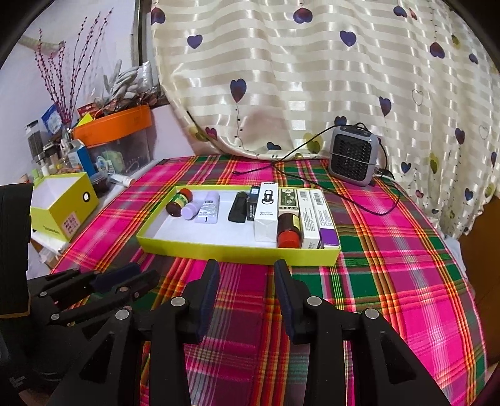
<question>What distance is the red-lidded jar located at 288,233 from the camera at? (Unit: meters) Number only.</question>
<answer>0.243</answer>
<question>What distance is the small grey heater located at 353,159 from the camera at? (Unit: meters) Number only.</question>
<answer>0.382</answer>
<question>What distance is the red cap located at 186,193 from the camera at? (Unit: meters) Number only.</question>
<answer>0.343</answer>
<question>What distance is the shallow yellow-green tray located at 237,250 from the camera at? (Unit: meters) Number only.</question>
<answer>0.228</answer>
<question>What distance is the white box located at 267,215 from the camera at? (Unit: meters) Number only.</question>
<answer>0.250</answer>
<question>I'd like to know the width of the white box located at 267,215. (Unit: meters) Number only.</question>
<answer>0.029</answer>
